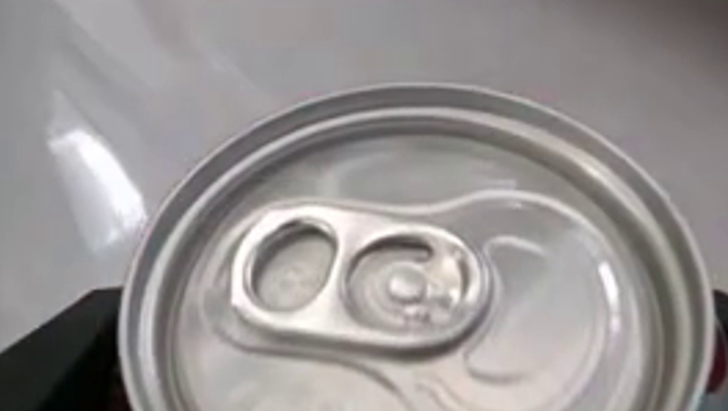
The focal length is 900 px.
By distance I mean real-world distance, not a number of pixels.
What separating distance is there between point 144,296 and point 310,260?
17 millimetres

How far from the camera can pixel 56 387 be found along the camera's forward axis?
0.076m

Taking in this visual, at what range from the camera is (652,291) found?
8.6 cm

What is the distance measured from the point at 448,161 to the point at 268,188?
19mm

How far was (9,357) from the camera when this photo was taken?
84 mm

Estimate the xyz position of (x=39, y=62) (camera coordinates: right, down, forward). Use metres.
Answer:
(-0.124, -0.055, 0.337)

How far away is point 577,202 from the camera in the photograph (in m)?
0.092

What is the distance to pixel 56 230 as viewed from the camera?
0.896 ft

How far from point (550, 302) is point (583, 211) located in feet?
0.038

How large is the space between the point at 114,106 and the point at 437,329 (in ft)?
0.830

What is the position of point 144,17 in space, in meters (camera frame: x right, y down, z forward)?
(-0.087, -0.074, 0.350)

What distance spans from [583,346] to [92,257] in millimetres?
208

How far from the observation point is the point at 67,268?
262mm

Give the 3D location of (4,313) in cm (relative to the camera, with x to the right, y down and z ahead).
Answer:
(-10.3, 3.1, 25.3)

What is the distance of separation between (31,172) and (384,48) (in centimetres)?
12.8

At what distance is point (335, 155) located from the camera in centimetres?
9.7

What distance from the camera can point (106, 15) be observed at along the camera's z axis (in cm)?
35.5

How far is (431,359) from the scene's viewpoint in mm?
82
